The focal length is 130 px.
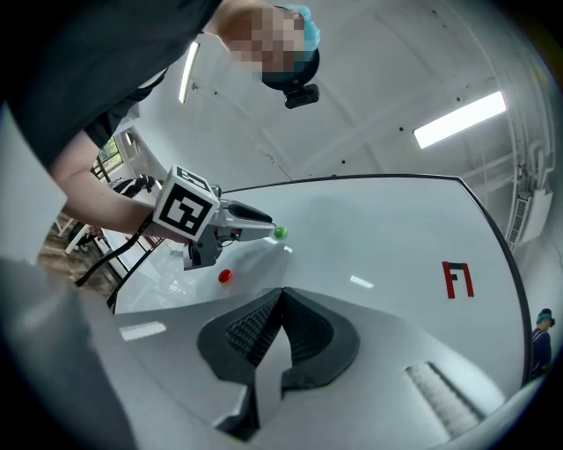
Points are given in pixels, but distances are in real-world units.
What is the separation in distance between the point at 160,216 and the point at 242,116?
9.304ft

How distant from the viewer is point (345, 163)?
1.98 metres

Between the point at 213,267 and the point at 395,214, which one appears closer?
the point at 395,214

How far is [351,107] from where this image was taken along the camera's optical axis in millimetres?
1402

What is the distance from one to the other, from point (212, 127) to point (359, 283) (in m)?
3.26

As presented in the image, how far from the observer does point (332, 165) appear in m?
2.11

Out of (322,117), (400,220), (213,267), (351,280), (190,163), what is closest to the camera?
(351,280)

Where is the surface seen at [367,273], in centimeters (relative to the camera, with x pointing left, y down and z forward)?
(-11.9, 7.2, 16.2)

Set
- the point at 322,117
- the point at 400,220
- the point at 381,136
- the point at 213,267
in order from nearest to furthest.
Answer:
the point at 400,220
the point at 213,267
the point at 381,136
the point at 322,117

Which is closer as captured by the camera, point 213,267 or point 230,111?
point 213,267

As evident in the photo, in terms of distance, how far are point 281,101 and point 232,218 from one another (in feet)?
8.33

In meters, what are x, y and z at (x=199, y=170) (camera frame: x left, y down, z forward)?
(2.015, -1.277, 2.778)

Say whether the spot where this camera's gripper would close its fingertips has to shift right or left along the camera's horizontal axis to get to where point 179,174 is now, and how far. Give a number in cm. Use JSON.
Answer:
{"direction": "left", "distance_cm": 11.8}

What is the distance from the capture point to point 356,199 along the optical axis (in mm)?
295

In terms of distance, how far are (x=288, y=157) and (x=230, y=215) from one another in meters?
2.50

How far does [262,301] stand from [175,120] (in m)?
4.14

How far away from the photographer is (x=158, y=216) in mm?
125

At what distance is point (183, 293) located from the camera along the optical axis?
252 millimetres

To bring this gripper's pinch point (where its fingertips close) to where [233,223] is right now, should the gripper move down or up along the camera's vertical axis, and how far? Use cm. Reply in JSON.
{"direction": "up", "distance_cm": 5.2}

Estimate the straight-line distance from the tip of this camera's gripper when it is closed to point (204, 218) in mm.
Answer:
117

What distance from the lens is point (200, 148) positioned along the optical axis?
8.114 ft

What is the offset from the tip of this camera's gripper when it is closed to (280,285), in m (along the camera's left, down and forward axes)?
(-0.003, 0.046, 0.093)

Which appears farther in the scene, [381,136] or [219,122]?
[219,122]

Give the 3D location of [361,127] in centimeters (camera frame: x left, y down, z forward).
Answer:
(-113.6, -137.9, 149.5)

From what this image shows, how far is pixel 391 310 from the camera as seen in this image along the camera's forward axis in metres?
0.11

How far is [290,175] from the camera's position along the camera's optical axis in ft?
8.51

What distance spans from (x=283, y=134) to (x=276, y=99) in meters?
0.61
